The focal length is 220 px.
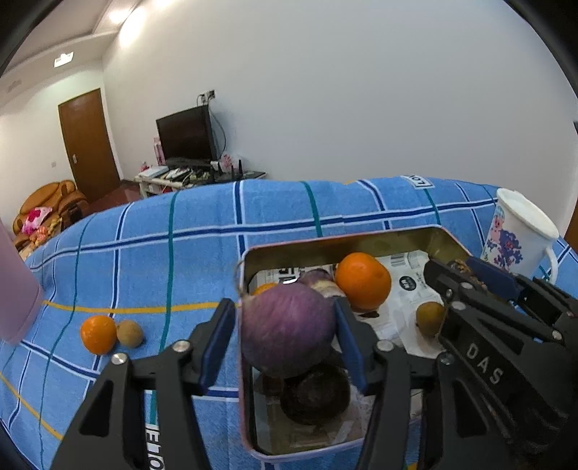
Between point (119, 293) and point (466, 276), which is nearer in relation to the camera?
point (466, 276)

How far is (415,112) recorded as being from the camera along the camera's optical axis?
0.78 metres

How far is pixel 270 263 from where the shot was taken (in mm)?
195

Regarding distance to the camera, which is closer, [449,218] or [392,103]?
[449,218]

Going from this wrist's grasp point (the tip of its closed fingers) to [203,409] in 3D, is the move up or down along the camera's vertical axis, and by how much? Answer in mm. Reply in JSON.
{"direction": "down", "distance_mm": 75}

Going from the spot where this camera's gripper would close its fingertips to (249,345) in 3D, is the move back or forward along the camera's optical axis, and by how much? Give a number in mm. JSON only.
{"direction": "back", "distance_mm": 41}

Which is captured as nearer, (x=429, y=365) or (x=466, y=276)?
(x=429, y=365)

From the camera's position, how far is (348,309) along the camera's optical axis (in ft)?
0.34

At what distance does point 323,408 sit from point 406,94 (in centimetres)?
119.4

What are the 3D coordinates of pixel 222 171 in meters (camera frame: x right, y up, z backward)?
(-0.417, 0.523, -1.429)

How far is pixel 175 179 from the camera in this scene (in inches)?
62.05

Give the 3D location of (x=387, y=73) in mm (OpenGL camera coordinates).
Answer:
(506, 845, -731)

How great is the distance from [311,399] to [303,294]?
0.199 feet

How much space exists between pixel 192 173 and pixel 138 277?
1.57 metres

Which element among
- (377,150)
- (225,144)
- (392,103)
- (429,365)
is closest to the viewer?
(429,365)

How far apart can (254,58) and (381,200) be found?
142.2 cm

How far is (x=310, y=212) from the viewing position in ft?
0.74

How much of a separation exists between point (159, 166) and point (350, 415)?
8.020 feet

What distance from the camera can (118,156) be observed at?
9.710ft

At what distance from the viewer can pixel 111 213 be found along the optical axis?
0.773ft

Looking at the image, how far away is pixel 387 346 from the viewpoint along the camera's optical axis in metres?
0.07

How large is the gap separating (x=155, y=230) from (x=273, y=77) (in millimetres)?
1307

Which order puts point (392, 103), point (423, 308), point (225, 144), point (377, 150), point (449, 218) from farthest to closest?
point (225, 144), point (377, 150), point (392, 103), point (449, 218), point (423, 308)

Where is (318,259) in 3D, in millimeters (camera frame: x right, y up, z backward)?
(32, -11, -200)

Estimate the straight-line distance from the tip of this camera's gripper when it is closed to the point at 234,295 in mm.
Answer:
82

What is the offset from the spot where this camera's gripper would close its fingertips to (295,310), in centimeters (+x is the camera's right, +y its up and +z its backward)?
(0.5, 0.8, 3.9)

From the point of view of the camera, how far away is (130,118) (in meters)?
2.13
